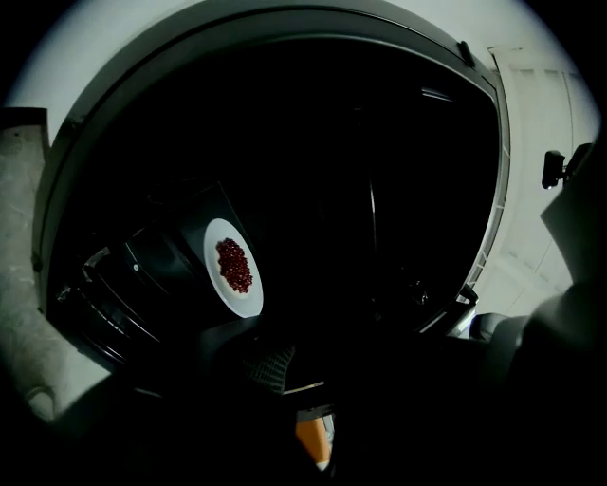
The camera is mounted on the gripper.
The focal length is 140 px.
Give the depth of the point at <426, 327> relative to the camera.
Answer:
It's about 18.3 centimetres away.
